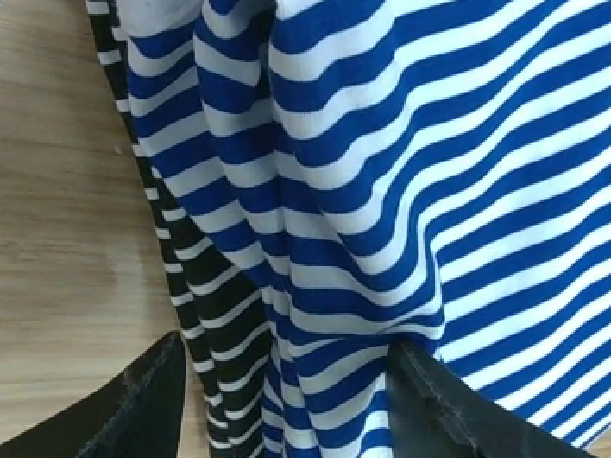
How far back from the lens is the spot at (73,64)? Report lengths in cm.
About 14.3 cm from the camera.
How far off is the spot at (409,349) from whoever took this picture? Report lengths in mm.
About 133 mm.
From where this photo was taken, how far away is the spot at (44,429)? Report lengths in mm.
It's 91 mm away.
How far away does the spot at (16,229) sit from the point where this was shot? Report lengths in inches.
Approximately 5.8 in.
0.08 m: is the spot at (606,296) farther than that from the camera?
Yes.
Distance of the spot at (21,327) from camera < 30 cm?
Yes.
